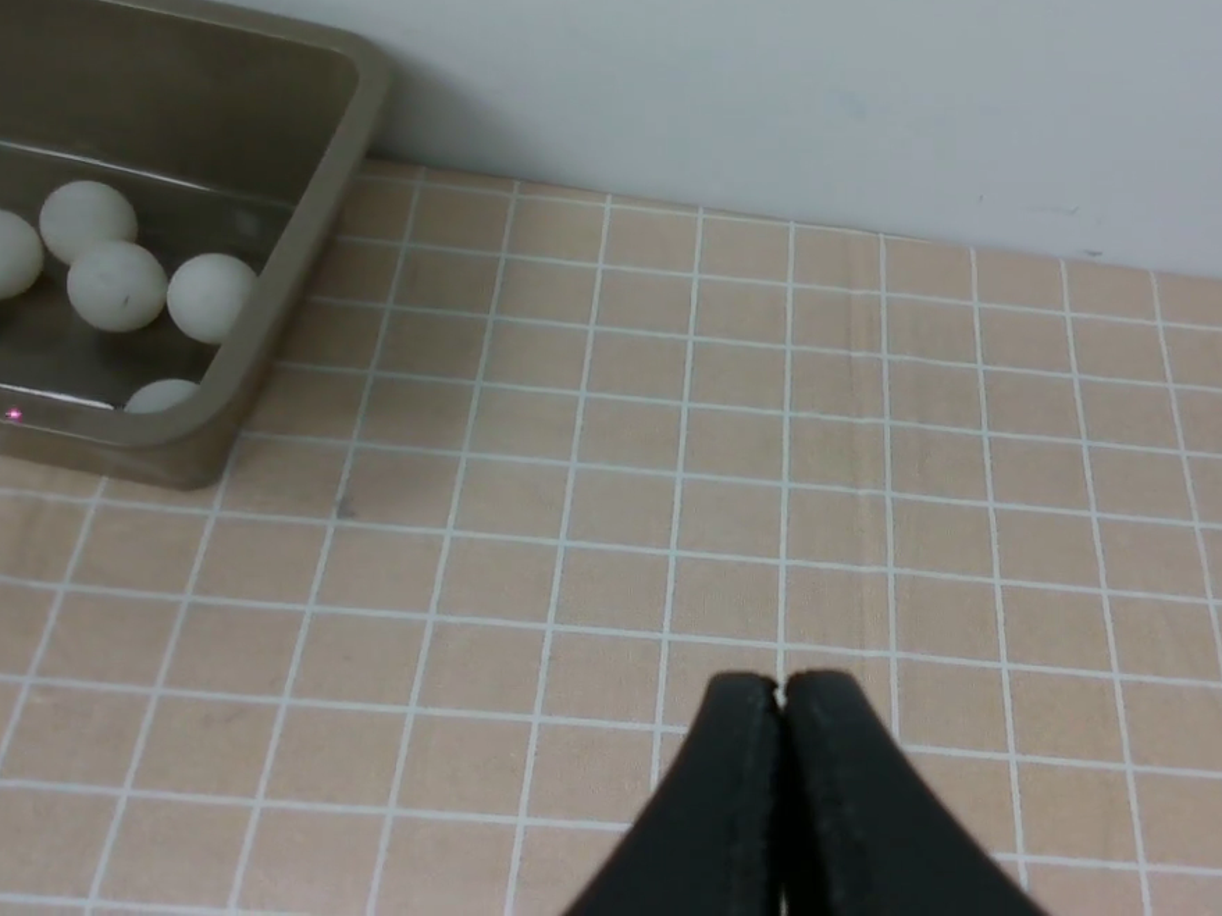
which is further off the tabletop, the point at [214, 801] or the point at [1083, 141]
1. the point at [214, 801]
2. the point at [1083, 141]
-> 2
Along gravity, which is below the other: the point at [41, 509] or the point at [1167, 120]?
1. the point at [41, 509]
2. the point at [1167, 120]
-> 1
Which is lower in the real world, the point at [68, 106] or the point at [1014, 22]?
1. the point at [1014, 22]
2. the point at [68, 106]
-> 2
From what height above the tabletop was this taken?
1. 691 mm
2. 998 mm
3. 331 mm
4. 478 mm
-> 4
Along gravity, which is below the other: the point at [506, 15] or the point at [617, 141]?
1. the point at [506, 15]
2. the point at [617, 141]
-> 2
